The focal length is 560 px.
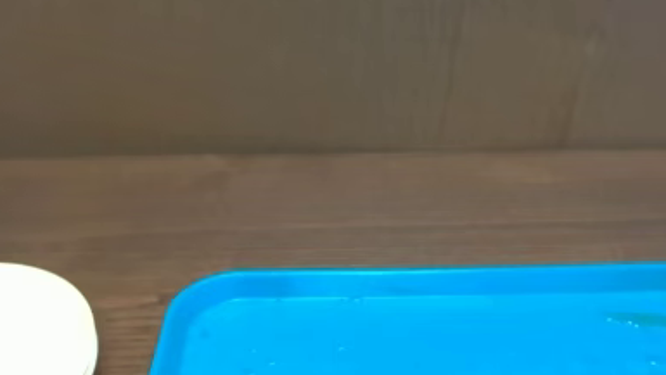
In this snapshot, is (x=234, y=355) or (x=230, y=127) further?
(x=230, y=127)

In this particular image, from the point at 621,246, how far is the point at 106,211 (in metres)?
0.436

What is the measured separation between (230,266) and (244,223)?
6.4 cm

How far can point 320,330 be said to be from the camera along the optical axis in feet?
1.166

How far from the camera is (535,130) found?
2.102 ft

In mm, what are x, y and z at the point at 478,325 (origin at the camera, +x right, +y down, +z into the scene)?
(94, 90, 366)

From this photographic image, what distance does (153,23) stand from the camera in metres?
0.550

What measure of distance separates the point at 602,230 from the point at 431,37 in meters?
0.247

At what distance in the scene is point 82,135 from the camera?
1.957 feet

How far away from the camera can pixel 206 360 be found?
12.86 inches

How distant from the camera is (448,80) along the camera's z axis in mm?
603

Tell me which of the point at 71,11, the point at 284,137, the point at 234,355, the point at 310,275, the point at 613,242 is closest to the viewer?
the point at 234,355

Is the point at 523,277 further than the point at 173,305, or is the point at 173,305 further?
the point at 523,277

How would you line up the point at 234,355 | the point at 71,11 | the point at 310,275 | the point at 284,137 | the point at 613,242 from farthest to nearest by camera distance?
the point at 284,137 → the point at 71,11 → the point at 613,242 → the point at 310,275 → the point at 234,355

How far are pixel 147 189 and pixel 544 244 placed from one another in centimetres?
35.5

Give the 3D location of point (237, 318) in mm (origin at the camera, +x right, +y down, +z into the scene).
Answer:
(-63, 87, 362)

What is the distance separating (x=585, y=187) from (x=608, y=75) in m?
0.140

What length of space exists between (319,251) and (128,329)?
15.6 centimetres

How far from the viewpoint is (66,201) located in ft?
1.638

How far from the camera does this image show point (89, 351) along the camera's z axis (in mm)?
301

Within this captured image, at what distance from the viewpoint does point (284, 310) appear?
372mm

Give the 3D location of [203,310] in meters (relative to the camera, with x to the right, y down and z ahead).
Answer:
(-0.087, 0.082, 0.366)
